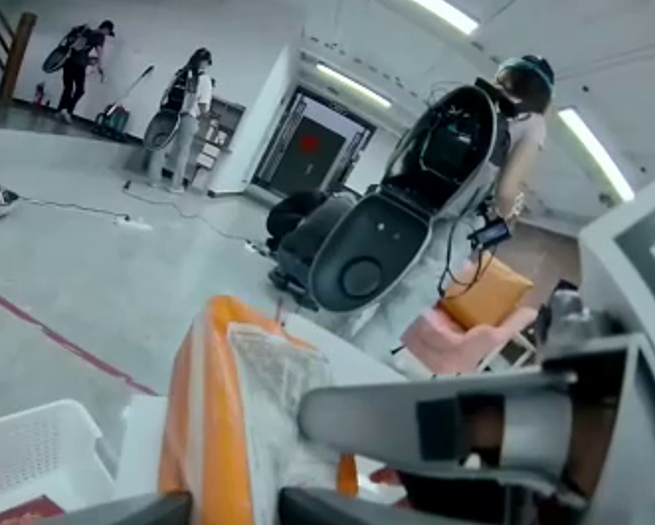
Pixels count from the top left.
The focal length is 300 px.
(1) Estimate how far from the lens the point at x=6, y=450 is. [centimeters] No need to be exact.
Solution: 21
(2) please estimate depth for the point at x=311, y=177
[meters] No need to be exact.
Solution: 6.93
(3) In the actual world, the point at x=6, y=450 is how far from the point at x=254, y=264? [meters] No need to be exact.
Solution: 2.01
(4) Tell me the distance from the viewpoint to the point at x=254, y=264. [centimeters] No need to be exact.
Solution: 220
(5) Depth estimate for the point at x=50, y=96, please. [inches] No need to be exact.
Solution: 124
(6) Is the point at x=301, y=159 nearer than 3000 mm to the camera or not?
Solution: no
